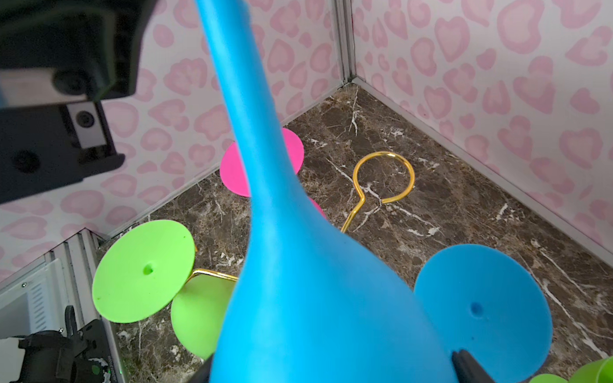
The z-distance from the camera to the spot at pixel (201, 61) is 63.3cm.
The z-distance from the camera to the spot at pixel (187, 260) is 22.8cm.
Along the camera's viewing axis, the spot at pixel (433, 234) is 50.9cm out.
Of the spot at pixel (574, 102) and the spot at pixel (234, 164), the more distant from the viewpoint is the spot at pixel (574, 102).
